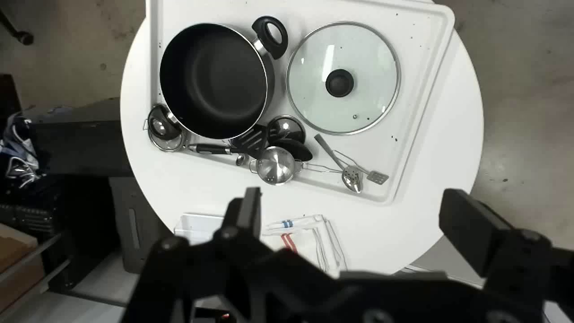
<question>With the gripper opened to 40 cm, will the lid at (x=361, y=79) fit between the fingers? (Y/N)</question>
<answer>Y</answer>
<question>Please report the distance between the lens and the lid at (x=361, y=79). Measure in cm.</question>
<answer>72</answer>
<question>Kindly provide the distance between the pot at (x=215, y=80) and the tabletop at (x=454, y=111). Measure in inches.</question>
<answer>22</answer>
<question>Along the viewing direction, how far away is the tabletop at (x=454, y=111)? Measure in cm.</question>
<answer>71</answer>
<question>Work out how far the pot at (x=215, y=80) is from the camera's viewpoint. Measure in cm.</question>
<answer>80</answer>
